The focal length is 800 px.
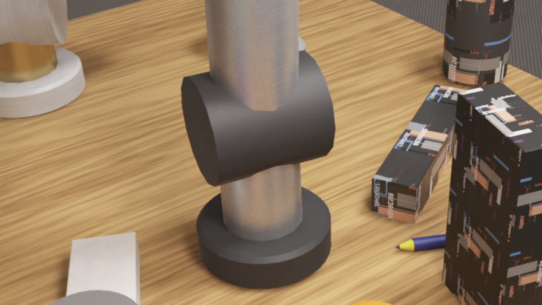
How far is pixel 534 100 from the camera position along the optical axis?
0.919 meters

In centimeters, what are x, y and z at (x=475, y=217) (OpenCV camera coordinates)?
(15.0, 4.8, 59.0)

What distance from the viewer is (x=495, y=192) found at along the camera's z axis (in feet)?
1.817

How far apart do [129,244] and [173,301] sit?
6.4 centimetres

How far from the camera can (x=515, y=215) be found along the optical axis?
53.4cm

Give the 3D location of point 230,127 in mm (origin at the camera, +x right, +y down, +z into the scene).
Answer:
(-30, -19, 596)

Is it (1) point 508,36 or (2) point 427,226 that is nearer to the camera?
(2) point 427,226

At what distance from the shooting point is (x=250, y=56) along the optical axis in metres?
0.575

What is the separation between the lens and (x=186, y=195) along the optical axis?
2.614ft

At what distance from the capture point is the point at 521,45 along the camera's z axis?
2763mm

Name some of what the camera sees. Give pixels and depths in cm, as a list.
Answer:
- box (417, 158): 75.6 cm

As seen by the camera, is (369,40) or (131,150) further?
(369,40)

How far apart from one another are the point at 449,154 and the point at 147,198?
0.309 metres

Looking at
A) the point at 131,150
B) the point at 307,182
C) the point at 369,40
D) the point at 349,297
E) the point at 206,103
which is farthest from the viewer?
the point at 369,40

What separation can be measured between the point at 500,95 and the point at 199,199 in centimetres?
33.3

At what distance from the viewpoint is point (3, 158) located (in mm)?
872

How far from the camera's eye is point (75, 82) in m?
0.969

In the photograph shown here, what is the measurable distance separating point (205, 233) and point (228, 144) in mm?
118
